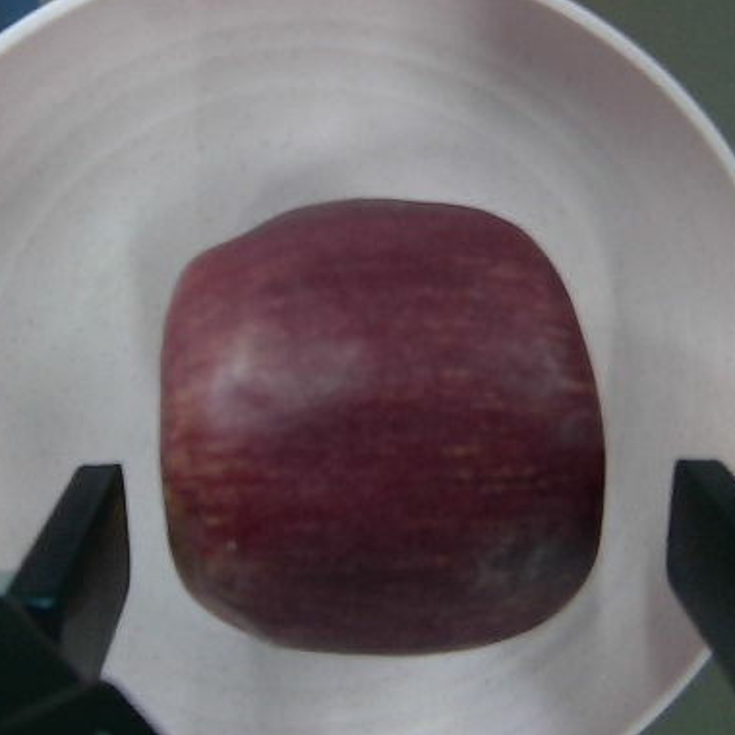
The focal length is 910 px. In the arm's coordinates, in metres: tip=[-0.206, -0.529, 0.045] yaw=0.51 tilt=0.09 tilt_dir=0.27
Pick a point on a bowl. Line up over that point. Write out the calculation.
Bowl: at (213, 88)
Spot straight below the gripper: (396, 489)
Gap right in the image ≈ -0.031 m
Gap up in the image ≈ 0.069 m
Image right, in the arm's axes = (cos(yaw), sin(yaw)) = (cos(0.51), sin(0.51)) = (0.873, 0.488)
Image up, in the arm's axes = (-sin(yaw), cos(yaw)) = (-0.488, 0.873)
Move = gap right · image right + gap up · image up = -0.031 · (0.873, 0.488) + 0.069 · (-0.488, 0.873) = (-0.061, 0.045) m
New position = tip + move = (-0.206, -0.529) + (-0.061, 0.045) = (-0.267, -0.484) m
Distance to move = √((-0.061)² + 0.045²) = 0.076 m
Lined up before the move (within 0.02 m)? 0.076 ≥ 0.02, so no
